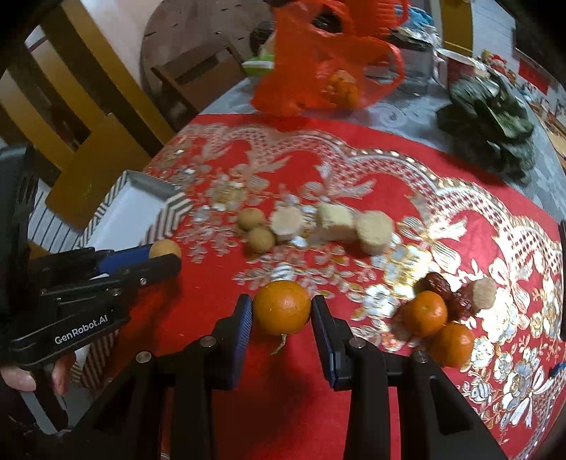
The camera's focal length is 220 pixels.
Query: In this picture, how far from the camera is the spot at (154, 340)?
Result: 19 cm from the camera.
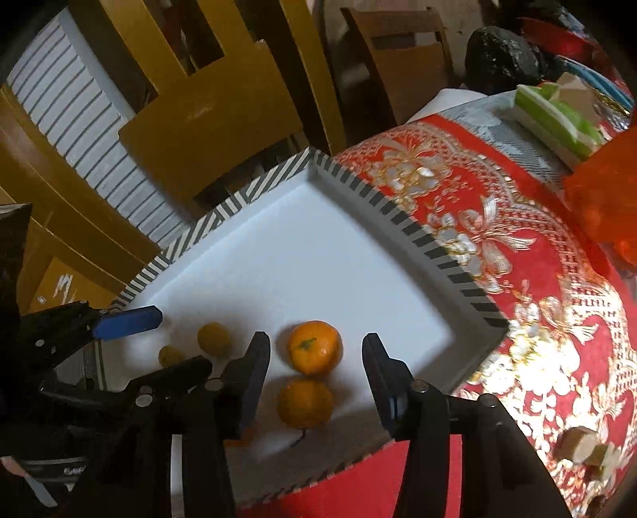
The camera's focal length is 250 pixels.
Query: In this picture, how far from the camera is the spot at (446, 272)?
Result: 14 cm from the camera.
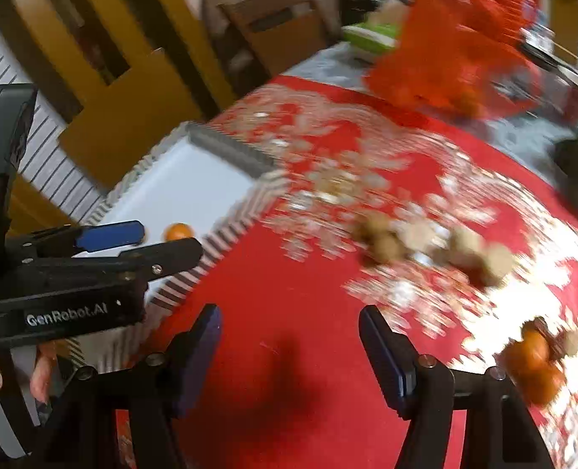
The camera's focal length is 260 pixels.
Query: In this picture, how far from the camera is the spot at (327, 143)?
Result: 29 cm from the camera.
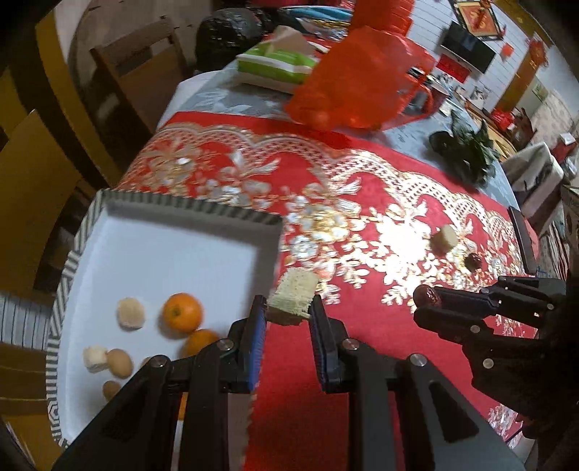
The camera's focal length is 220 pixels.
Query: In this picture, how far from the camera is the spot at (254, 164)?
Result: 26 cm from the camera.
